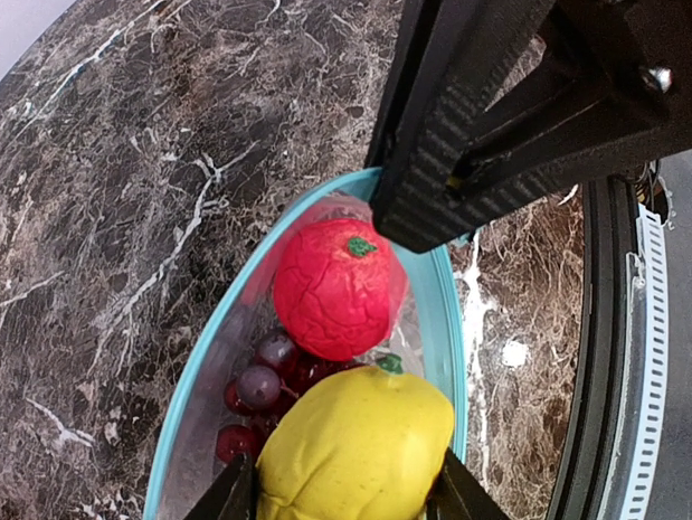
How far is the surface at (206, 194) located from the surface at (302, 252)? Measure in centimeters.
15.8
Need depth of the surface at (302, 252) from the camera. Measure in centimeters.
16.8
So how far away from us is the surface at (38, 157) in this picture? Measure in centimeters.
28.2
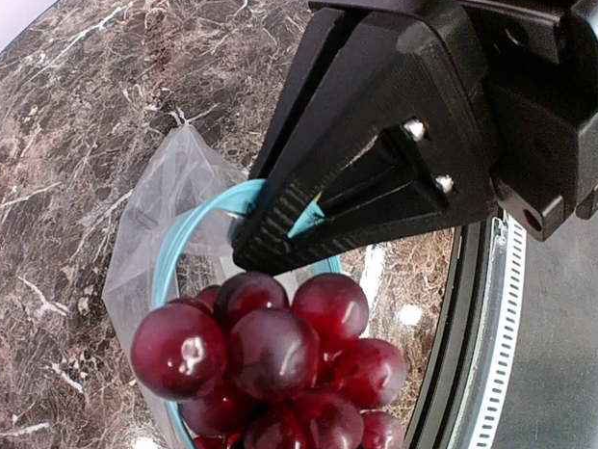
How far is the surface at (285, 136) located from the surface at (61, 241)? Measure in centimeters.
28.8
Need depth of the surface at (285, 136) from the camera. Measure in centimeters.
8.7
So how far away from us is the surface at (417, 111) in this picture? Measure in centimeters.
6.2
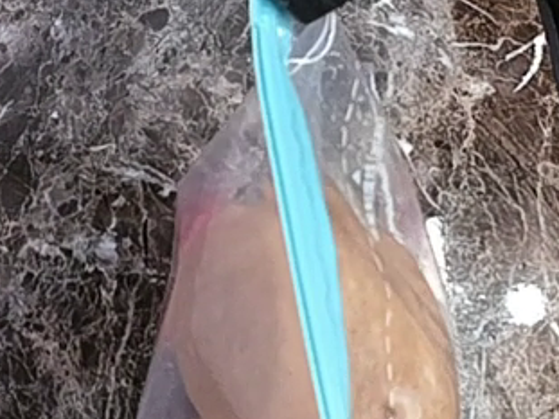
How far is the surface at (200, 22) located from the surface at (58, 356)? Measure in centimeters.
19.1
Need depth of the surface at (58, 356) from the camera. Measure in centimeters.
25.4
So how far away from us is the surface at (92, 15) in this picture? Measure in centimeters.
32.4
